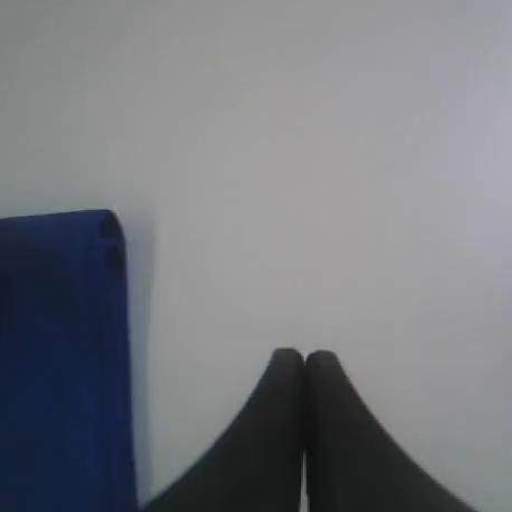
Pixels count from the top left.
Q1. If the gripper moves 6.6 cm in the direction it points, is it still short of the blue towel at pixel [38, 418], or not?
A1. yes

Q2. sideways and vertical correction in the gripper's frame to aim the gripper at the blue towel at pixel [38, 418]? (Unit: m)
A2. left: 0.107 m / down: 0.074 m

